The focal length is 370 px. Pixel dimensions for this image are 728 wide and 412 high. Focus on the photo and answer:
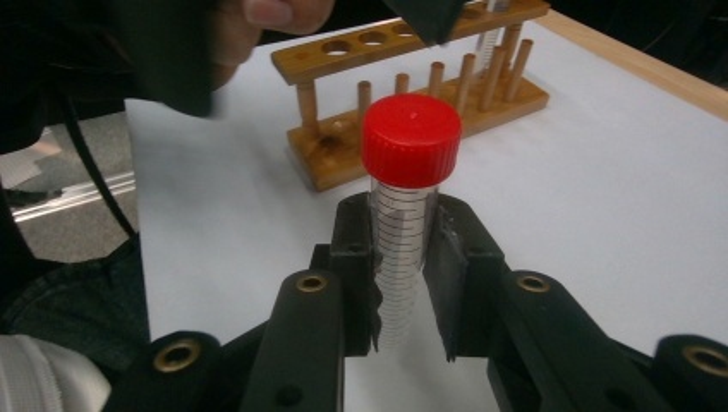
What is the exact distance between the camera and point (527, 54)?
0.306m

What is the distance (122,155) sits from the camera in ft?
4.145

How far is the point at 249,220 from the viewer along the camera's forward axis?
0.891 feet

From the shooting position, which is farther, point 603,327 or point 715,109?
point 715,109

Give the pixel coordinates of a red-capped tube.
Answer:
(404, 213)

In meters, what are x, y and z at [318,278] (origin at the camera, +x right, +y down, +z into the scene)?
(-0.008, 0.014, 0.071)

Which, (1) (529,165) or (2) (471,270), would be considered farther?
(1) (529,165)

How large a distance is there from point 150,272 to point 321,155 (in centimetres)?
14.6

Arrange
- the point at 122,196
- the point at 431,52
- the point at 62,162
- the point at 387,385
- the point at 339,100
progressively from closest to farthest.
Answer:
the point at 387,385 < the point at 339,100 < the point at 431,52 < the point at 122,196 < the point at 62,162

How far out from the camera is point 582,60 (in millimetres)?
422

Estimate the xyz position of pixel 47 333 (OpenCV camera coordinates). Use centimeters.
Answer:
(-21.8, 8.9, 25.6)

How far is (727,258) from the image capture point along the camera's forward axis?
0.244 meters

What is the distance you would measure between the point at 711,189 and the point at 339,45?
1.002ft

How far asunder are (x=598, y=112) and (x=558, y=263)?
0.640ft

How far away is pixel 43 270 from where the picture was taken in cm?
31.8

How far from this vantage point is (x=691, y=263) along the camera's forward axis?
0.794 ft

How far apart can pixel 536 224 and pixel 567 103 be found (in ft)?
0.559

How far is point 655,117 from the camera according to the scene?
13.70 inches
